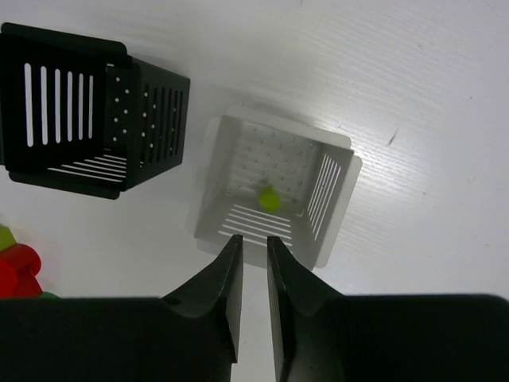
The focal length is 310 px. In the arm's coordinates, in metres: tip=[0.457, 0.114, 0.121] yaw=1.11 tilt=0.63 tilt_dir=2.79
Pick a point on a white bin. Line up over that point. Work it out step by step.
White bin: pixel (253, 150)
Where the gripper would land: (267, 184)
Error right in the picture: about -0.013 m
Error up in the picture: about 0.030 m
Picture right, in the arm's axes = (cos(yaw), sin(yaw)) = (cos(1.11), sin(1.11)) = (0.445, 0.896)
Picture up, in the arm's axes = (-sin(yaw), cos(yaw)) = (-0.896, 0.445)
Move = error right * picture right + error up * picture up = -0.013 * (0.445, 0.896) + 0.030 * (-0.896, 0.445) = (-0.033, 0.002) m
New position = tip + move = (0.457, 0.114) + (-0.033, 0.002) = (0.424, 0.116) m
Distance to move = sqrt((-0.033)^2 + 0.002^2) = 0.033 m
Lined up before moving (within 0.02 m)? 0.033 >= 0.02, so no
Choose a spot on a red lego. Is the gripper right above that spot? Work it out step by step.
Red lego: pixel (20, 262)
Where the gripper would land: (267, 184)
Error right in the picture: about -0.239 m
Error up in the picture: about -0.075 m
Picture right, in the arm's axes = (cos(yaw), sin(yaw)) = (cos(1.11), sin(1.11)) = (0.445, 0.896)
Picture up, in the arm's axes = (-sin(yaw), cos(yaw)) = (-0.896, 0.445)
Move = error right * picture right + error up * picture up = -0.239 * (0.445, 0.896) + (-0.075) * (-0.896, 0.445) = (-0.039, -0.248) m
New position = tip + move = (0.457, 0.114) + (-0.039, -0.248) = (0.418, -0.134) m
Distance to move = sqrt((-0.039)^2 + (-0.248)^2) = 0.251 m
Lined up (within 0.02 m)? 0.251 >= 0.02, so no
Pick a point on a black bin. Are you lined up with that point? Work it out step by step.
Black bin: pixel (92, 125)
Where the gripper would land: (267, 184)
Error right in the picture: about -0.146 m
Error up in the picture: about 0.054 m
Picture right, in the arm's axes = (cos(yaw), sin(yaw)) = (cos(1.11), sin(1.11)) = (0.445, 0.896)
Picture up, in the arm's axes = (-sin(yaw), cos(yaw)) = (-0.896, 0.445)
Move = error right * picture right + error up * picture up = -0.146 * (0.445, 0.896) + 0.054 * (-0.896, 0.445) = (-0.113, -0.107) m
New position = tip + move = (0.457, 0.114) + (-0.113, -0.107) = (0.344, 0.007) m
Distance to move = sqrt((-0.113)^2 + (-0.107)^2) = 0.156 m
Lined up (within 0.02 m)? 0.156 >= 0.02, so no
